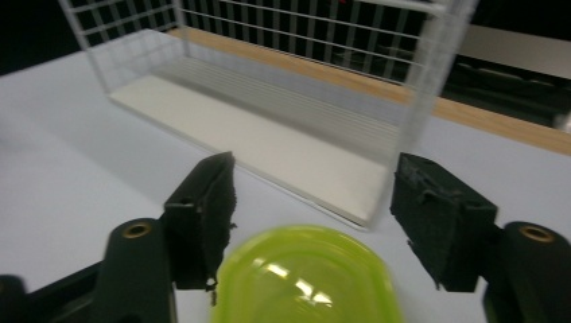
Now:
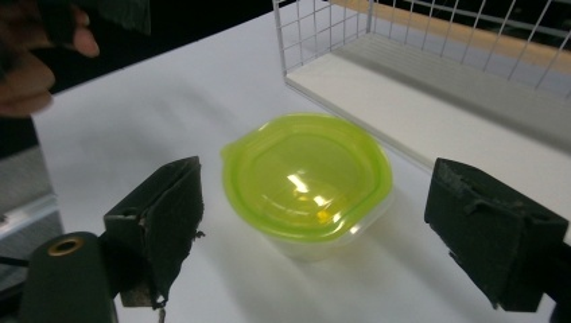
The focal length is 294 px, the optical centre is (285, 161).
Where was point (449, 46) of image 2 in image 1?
[245, 65]
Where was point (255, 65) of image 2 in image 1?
[84, 88]
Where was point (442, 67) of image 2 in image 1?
[235, 80]
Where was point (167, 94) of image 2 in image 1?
out of view
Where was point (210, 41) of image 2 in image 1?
[41, 69]
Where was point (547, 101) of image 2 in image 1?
[295, 98]
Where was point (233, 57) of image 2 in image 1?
[63, 82]
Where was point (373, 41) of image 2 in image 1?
[189, 63]
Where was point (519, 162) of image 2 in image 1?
[266, 138]
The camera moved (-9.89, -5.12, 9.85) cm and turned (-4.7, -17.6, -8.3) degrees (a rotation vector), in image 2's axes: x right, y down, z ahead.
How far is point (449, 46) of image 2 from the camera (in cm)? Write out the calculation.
Match in image 1: (245, 65)
Lens distortion: small
Corrected for the turn = (245, 65) rotated by (4.7, 17.6, 8.3) degrees = (353, 38)
Parallax in x = 353 - 449 = -96 px
Pixels from centre = 353 - 285 = 68 px
Depth = (focal length × move right - pixels from centre × move ahead) / parallax = (294 × (-9.89) - 68 × 9.85) / (-96) = (-2907.66 - 669.8) / (-96) = -3577.46 / (-96) = 37.3 cm
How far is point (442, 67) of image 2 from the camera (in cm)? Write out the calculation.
Match in image 1: (235, 80)
Lens distortion: small
Corrected for the turn = (235, 80) rotated by (4.7, 17.6, 8.3) degrees = (340, 53)
Parallax in x = 340 - 442 = -102 px
Pixels from centre = 340 - 285 = 55 px
Depth = (focal length × move right - pixels from centre × move ahead) / parallax = (294 × (-9.89) - 55 × 9.85) / (-102) = (-2907.66 - 541.75) / (-102) = -3449.41 / (-102) = 33.8 cm
